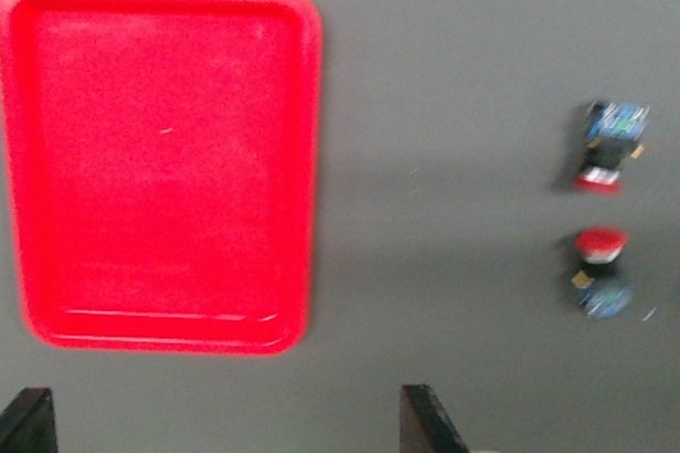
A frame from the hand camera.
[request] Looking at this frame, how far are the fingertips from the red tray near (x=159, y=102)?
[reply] 0.393 m.
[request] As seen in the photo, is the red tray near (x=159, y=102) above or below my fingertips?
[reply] Above.
